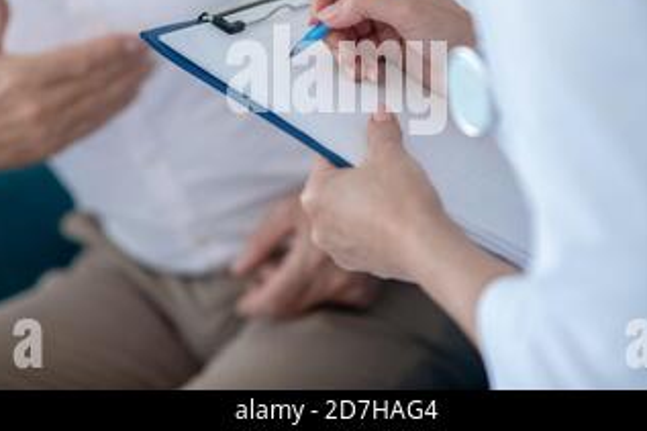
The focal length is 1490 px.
**wondering how long the round white badge is
Reply in plain English.**
The longest visible dimension of the round white badge is 53 mm.

